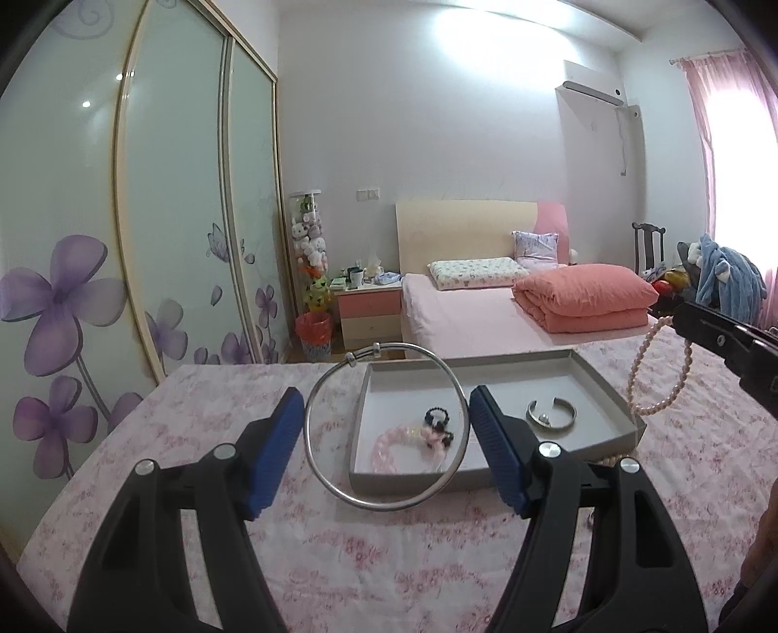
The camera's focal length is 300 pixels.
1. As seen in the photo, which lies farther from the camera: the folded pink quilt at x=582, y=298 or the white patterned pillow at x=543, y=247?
The white patterned pillow.
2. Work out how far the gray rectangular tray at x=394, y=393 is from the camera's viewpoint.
16.1 inches.
